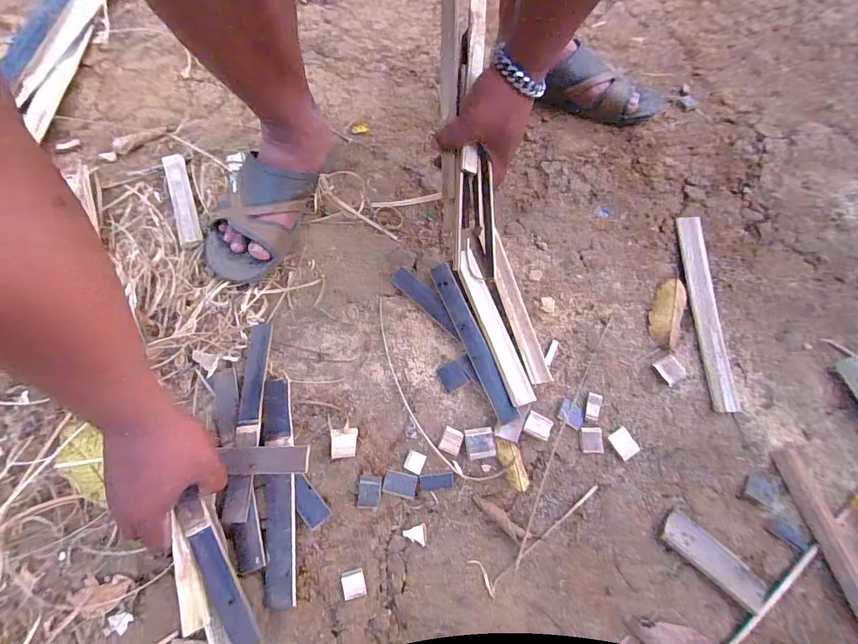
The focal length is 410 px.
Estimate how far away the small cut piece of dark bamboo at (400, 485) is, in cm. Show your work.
Opposite edges: (383, 479), (417, 488)
Real span ≈ 3.8 cm
Span in the image = √((417 − 383)² + (488 − 479)²) = 35 px
Distance = focal length × real span / span in the image = 410 × 3.8 / 35 = 44.5 cm
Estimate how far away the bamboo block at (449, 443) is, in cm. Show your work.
Opposite edges: (456, 429), (446, 453)
Real span ≈ 2.9 cm
Span in the image = √((456 − 446)² + (453 − 429)²) = 26 px
Distance = focal length × real span / span in the image = 410 × 2.9 / 26 = 45.7 cm
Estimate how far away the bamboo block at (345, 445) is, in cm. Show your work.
Opposite edges: (344, 427), (344, 458)
Real span ≈ 3.4 cm
Span in the image = 458 − 427 = 31 px
Distance = focal length × real span / span in the image = 410 × 3.4 / 31 = 45.0 cm
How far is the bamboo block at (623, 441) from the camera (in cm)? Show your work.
Opposite edges: (614, 430), (633, 457)
Real span ≈ 3.7 cm
Span in the image = √((633 − 614)² + (457 − 430)²) = 33 px
Distance = focal length × real span / span in the image = 410 × 3.7 / 33 = 46.0 cm
